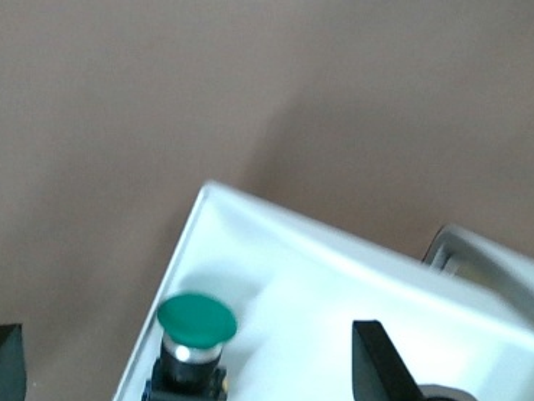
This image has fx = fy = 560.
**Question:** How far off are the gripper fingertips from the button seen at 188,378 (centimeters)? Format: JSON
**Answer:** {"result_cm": 10.4}

